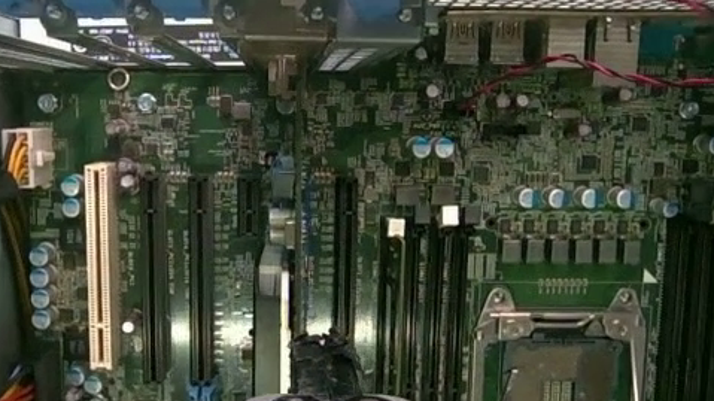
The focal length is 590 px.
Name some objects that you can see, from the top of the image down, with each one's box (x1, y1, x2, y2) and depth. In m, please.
white power connector: [1, 127, 55, 189]; 0.231 m
beige PCI slot: [83, 162, 119, 370]; 0.235 m
black memory slot: [188, 176, 215, 382]; 0.245 m
black memory slot: [140, 176, 170, 382]; 0.250 m
black memory slot: [236, 176, 261, 237]; 0.244 m
black memory slot: [332, 177, 358, 337]; 0.245 m
black memory slot: [374, 219, 404, 394]; 0.249 m

